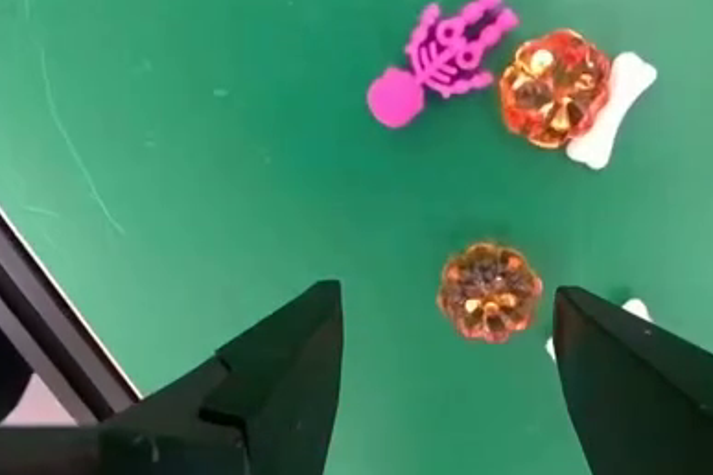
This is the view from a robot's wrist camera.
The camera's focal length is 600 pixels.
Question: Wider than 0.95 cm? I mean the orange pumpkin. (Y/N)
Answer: Y

